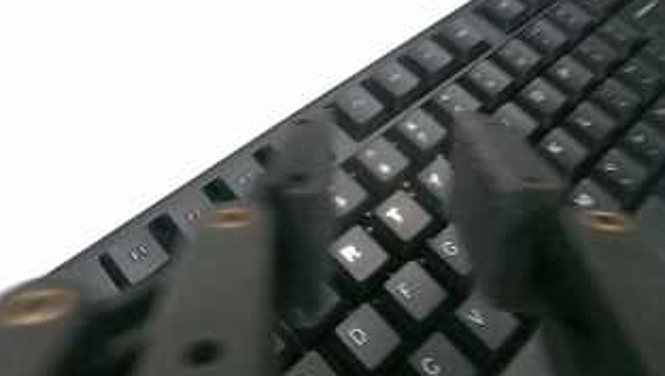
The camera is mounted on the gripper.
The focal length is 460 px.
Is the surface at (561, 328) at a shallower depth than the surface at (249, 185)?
Yes
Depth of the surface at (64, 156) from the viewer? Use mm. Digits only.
172
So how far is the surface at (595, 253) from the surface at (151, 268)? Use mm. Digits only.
111
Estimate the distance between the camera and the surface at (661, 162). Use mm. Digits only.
154
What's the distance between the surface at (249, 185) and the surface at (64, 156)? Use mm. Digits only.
77
